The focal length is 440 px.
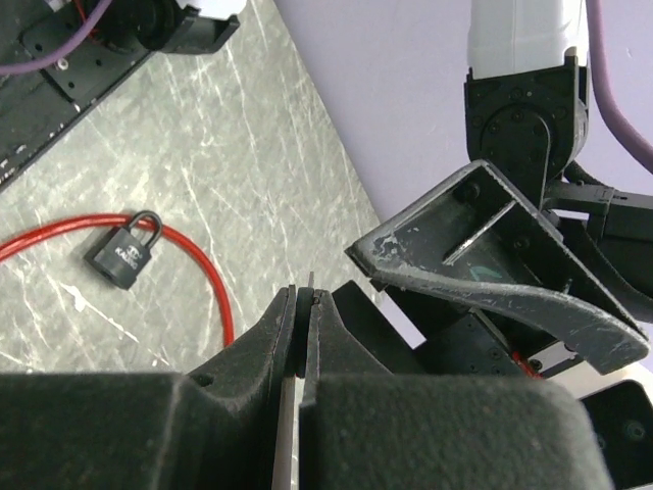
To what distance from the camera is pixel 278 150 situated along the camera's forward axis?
70.5 cm

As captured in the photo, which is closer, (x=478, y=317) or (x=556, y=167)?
(x=478, y=317)

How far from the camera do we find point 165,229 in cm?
53.6

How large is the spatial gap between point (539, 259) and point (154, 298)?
47.1 centimetres

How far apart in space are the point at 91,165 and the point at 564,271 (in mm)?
460

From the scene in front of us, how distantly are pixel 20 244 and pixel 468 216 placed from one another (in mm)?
412

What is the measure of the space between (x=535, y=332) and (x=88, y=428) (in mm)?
216

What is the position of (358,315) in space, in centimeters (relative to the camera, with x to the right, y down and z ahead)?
(1.6, 3.6, 22.7)

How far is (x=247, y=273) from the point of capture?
0.667 meters

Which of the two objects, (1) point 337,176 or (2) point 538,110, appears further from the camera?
(1) point 337,176

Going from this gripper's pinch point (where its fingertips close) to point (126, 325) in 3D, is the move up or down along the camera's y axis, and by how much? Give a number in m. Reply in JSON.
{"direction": "down", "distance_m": 0.075}

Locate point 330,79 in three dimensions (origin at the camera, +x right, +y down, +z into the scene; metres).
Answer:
(0.006, -0.290, 0.773)

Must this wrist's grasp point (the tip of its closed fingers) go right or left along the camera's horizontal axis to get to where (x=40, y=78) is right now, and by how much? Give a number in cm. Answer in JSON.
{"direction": "left", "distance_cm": 26.8}

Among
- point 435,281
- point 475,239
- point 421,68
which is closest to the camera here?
point 435,281

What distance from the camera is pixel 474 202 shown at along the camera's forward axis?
0.188m

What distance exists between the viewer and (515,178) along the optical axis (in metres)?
0.243

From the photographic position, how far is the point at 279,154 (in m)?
0.706

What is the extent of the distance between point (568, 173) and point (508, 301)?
14.9 cm

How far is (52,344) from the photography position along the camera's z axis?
1.462ft

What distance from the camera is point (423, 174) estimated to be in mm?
862

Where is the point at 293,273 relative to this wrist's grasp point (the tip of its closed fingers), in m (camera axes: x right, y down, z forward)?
(-0.050, 0.030, 0.609)

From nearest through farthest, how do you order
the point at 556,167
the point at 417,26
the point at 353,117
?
the point at 556,167
the point at 417,26
the point at 353,117

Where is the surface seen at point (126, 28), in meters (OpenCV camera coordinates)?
(-0.195, -0.210, 0.422)

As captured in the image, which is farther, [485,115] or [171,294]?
[171,294]

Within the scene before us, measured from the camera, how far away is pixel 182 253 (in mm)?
568

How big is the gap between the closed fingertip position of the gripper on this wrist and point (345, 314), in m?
0.076

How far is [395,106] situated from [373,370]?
0.745 m
